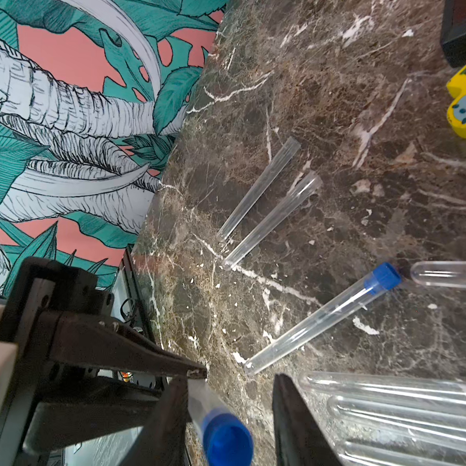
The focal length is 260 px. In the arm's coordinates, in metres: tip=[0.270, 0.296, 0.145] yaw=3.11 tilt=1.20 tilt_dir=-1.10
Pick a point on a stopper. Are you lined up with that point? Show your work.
Stopper: pixel (226, 437)
Going straight down, the gripper lands at: (227, 387)
Error right in the picture ≈ 0.002 m
Error up in the picture ≈ -0.014 m
Picture right, in the arm's axes = (cos(yaw), sin(yaw)) = (cos(3.11), sin(3.11)) = (-1.000, 0.032)
Picture up, in the arm's axes = (-sin(yaw), cos(yaw)) = (-0.032, -1.000)
Move = error right × picture right + error up × picture up = 0.002 × (-1.000, 0.032) + (-0.014) × (-0.032, -1.000) = (-0.002, 0.014) m
New position = tip + move = (0.270, 0.296) + (-0.002, 0.014) = (0.268, 0.310) m
Distance to move = √((-0.002)² + 0.014²) = 0.014 m
Lined up (within 0.02 m)? 0.014 < 0.02, so yes
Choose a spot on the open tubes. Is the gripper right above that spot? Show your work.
Open tubes: pixel (260, 185)
Going straight down, the gripper lands at: (227, 387)
Error right in the picture ≈ -0.087 m, ignoring height (the point only appears right of the landing spot because of the viewpoint)
Error up in the picture ≈ 0.198 m
Picture right, in the arm's axes = (cos(yaw), sin(yaw)) = (cos(3.11), sin(3.11)) = (-1.000, 0.032)
Picture up, in the arm's axes = (-sin(yaw), cos(yaw)) = (-0.032, -1.000)
Move = error right × picture right + error up × picture up = -0.087 × (-1.000, 0.032) + 0.198 × (-0.032, -1.000) = (0.081, -0.201) m
New position = tip + move = (0.270, 0.296) + (0.081, -0.201) = (0.351, 0.095) m
Distance to move = √(0.081² + (-0.201)²) = 0.217 m
Lined up (within 0.02 m)? 0.217 ≥ 0.02, so no
